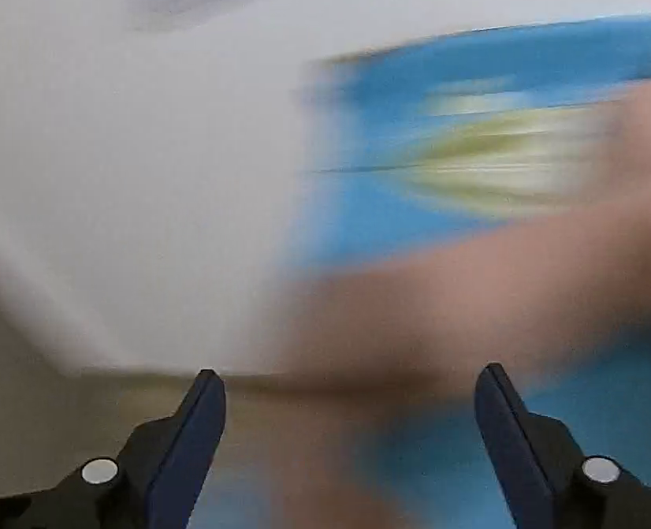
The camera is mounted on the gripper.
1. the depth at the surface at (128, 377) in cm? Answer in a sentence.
The surface at (128, 377) lies at roughly 113.4 cm from the camera.
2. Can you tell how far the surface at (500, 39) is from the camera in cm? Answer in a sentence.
From the look of it, the surface at (500, 39) is 41.8 cm from the camera.
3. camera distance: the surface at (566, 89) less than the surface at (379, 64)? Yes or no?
Yes
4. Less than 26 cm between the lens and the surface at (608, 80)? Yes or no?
No
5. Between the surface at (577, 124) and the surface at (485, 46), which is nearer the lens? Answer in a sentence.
Between the surface at (485, 46) and the surface at (577, 124), the one that comes first in depth is the surface at (577, 124).
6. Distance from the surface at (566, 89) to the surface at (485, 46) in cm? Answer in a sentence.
The Euclidean distance from the surface at (485, 46) to the surface at (566, 89) measures 9.0 cm.
